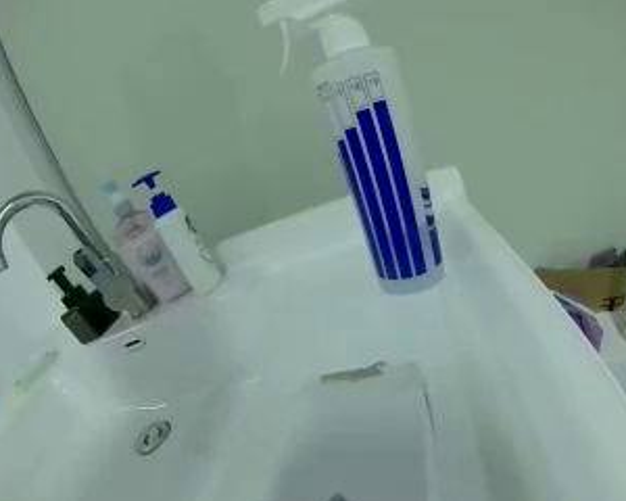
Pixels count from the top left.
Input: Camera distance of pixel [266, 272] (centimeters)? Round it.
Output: 44 centimeters
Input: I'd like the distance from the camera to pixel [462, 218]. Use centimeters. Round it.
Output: 32 centimeters
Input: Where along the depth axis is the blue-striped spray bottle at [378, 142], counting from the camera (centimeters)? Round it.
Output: 22 centimeters
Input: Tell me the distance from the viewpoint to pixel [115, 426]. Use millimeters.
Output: 464 millimeters
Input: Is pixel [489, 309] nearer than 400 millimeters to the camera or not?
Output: yes
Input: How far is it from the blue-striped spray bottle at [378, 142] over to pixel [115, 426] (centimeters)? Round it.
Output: 60 centimeters
